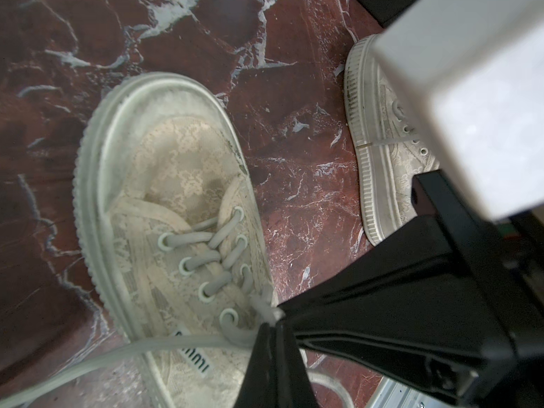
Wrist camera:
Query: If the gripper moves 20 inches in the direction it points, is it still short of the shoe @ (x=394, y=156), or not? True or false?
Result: false
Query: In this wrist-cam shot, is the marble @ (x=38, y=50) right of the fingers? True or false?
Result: false
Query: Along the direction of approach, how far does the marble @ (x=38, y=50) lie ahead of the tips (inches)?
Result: 3.6 inches
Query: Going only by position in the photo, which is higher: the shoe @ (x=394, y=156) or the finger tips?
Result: the shoe @ (x=394, y=156)
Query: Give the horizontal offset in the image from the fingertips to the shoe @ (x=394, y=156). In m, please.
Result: right by 0.137 metres
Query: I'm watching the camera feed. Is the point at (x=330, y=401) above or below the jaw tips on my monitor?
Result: below
